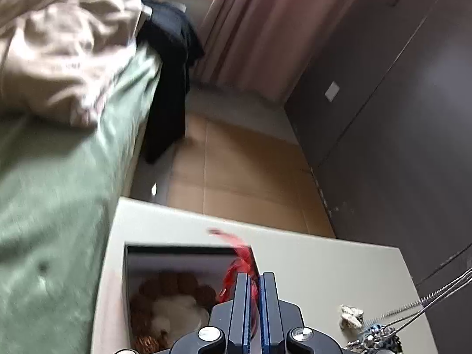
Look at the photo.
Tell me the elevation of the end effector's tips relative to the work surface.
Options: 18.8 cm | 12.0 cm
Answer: 12.0 cm
